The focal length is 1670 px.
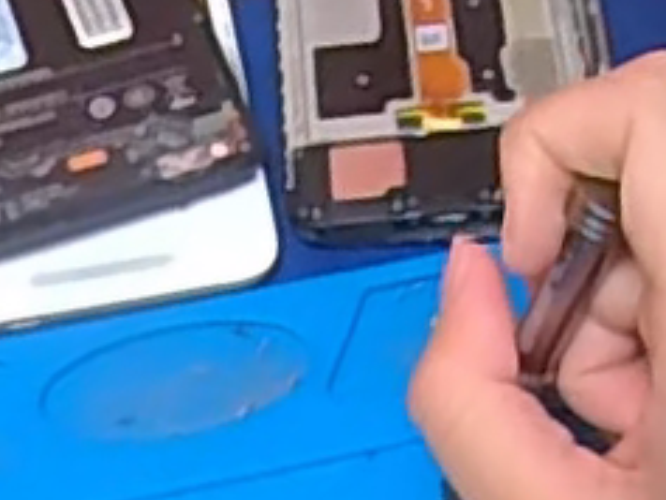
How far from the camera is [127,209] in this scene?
1.211 feet

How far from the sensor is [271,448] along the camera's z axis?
35.1cm

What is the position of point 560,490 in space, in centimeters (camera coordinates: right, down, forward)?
(3.5, 3.6, 25.8)

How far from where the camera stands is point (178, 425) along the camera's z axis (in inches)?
13.96

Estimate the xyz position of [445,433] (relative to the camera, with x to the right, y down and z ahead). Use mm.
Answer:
(18, 29, 265)

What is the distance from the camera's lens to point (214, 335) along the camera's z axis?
0.363 metres

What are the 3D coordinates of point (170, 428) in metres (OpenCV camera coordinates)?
(-0.034, 0.037, 0.354)

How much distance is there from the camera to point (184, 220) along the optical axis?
0.377 m

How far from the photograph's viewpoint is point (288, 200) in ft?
1.223

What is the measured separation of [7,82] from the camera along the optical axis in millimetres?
383

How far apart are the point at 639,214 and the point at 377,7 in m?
0.174

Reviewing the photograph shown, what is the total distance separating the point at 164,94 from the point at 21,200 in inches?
1.65

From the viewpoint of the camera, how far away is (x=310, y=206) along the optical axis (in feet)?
1.217

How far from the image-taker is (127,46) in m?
0.389
